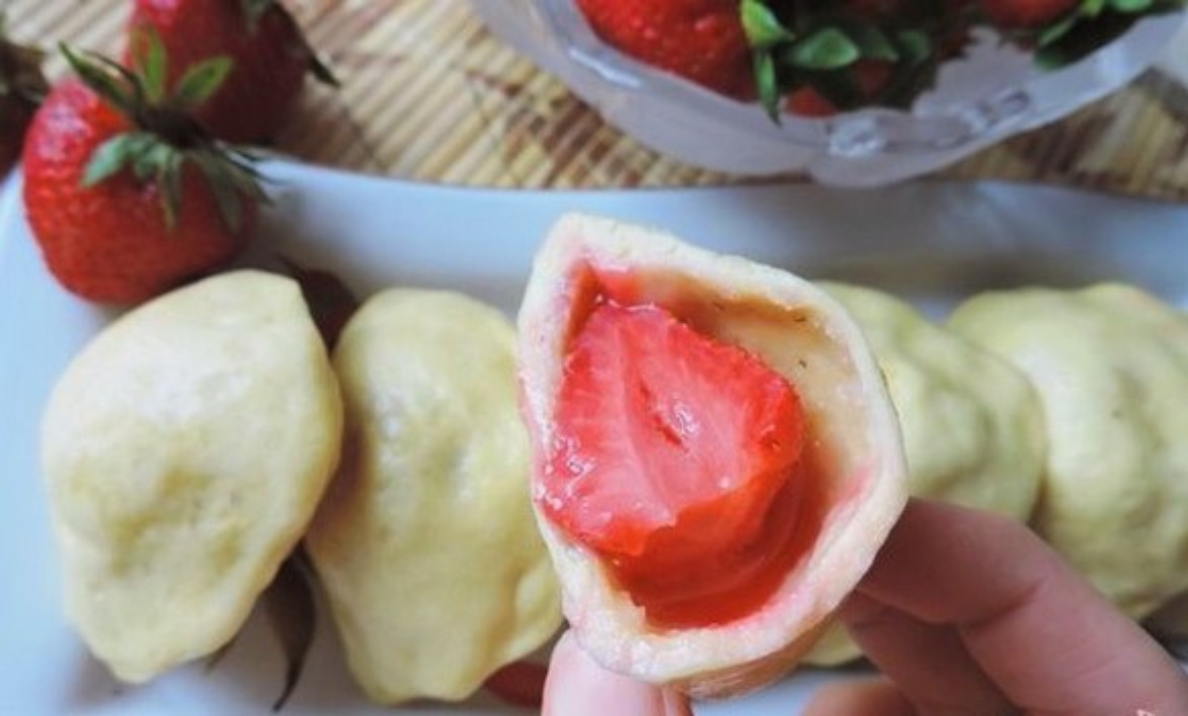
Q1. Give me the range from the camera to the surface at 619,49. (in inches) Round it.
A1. It's roughly 16 inches from the lens.

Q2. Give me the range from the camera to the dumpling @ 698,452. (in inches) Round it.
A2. It's roughly 11 inches from the lens.

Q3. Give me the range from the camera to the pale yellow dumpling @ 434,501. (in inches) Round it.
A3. It's roughly 15 inches from the lens.

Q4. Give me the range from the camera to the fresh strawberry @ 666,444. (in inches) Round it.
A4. It's roughly 11 inches from the lens.

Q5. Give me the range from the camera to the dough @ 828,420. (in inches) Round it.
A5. It's roughly 11 inches from the lens.

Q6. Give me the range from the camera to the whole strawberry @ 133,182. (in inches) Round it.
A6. It's roughly 15 inches from the lens.

